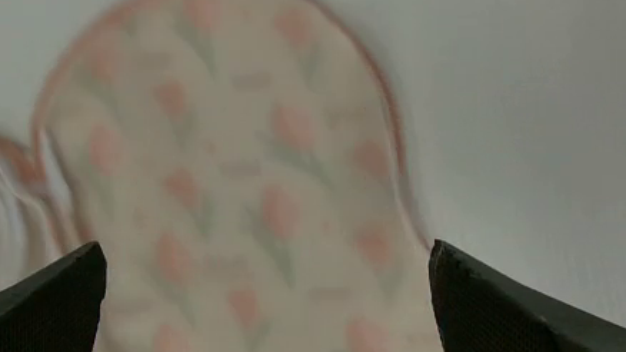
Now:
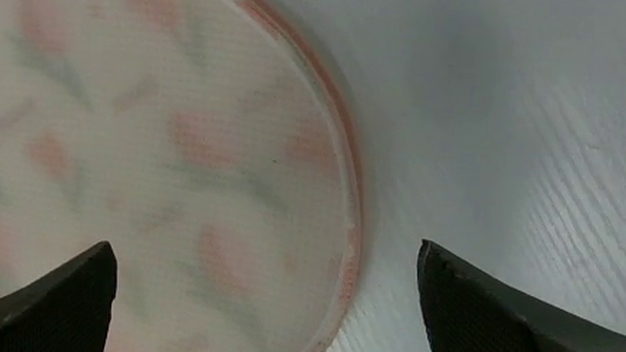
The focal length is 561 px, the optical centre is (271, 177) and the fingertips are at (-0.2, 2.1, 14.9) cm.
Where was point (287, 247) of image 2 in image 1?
out of view
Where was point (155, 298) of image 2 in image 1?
out of view
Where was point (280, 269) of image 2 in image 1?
out of view
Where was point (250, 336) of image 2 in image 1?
out of view
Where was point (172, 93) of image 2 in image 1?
[359, 306]
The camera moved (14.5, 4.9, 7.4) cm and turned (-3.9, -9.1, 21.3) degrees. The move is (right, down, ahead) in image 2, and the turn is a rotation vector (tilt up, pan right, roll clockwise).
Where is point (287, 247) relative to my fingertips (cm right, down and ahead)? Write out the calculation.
Match in image 1: out of view, so can't triangulate
Depth ≈ 20.1 cm
Right of the camera = (x − centre x) × depth ÷ focal length = (287 − 271) × 20.1 ÷ 561 = 0.6 cm
Down from the camera = (y − centre y) × depth ÷ focal length = (247 − 177) × 20.1 ÷ 561 = 2.5 cm
From the fingertips = (right, down, depth) − fingertips = (0.6, 2.5, 20.1) − (-0.2, 2.1, 14.9) = (0.8, 0.4, 5.2) cm
Between the fingers? no
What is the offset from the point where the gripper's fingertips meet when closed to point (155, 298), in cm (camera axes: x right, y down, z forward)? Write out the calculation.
Match in image 1: out of view, so can't triangulate
Depth ≈ 22.0 cm
Right of the camera = (x − centre x) × depth ÷ focal length = (155 − 271) × 22.0 ÷ 561 = -4.5 cm
Down from the camera = (y − centre y) × depth ÷ focal length = (298 − 177) × 22.0 ÷ 561 = 4.7 cm
From the fingertips = (right, down, depth) − fingertips = (-4.5, 4.7, 22.0) − (-0.2, 2.1, 14.9) = (-4.3, 2.6, 7.1) cm
Between the fingers? no
